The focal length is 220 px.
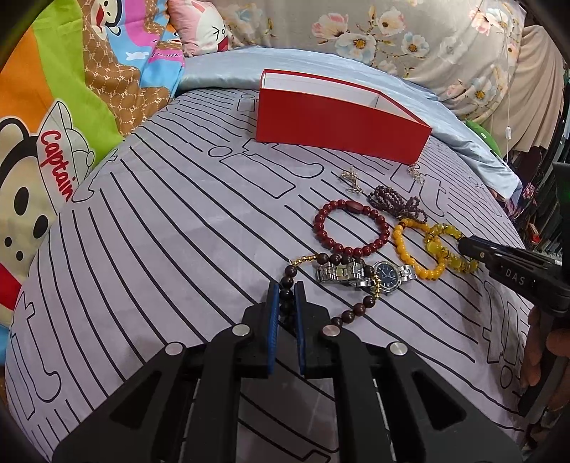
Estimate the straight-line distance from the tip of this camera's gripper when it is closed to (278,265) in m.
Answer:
0.02

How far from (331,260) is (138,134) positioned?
288 millimetres

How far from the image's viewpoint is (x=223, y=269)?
132 mm

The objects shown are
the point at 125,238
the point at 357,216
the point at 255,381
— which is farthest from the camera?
the point at 357,216

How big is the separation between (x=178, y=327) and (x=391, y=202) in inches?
7.80

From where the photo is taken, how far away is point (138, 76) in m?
0.28

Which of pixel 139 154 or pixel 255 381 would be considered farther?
pixel 139 154

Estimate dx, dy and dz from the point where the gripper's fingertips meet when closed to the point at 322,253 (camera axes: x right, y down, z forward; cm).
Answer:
(2.5, -2.0, 1.4)

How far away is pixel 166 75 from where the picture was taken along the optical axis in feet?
1.07

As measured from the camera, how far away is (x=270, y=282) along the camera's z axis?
12.0 cm

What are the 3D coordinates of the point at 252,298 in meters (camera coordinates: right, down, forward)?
(-0.019, 0.040, 0.123)

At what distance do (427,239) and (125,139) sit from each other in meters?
0.38

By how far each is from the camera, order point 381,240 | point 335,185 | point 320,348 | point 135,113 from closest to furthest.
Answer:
point 320,348
point 381,240
point 335,185
point 135,113

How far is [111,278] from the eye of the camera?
11.0cm

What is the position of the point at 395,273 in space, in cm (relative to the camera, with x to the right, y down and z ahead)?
(8.0, 3.1, 14.3)

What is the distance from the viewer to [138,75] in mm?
281

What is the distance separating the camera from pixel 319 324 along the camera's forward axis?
0.275 ft

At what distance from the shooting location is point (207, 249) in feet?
0.46

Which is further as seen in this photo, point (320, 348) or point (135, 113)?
point (135, 113)

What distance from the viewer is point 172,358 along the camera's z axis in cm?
5.8

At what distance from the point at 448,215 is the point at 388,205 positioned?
0.10 metres

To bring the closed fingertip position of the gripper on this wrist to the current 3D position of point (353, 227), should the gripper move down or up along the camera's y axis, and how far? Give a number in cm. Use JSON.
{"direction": "up", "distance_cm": 3.8}

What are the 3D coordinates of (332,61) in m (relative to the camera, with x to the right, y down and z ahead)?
(0.234, -0.836, 0.819)

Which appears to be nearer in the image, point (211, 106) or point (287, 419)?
point (287, 419)

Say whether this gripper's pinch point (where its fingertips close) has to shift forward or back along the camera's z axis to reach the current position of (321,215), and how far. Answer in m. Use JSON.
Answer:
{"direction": "forward", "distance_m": 0.036}

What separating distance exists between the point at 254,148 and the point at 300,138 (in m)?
0.06

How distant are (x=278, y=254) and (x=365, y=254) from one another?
64mm
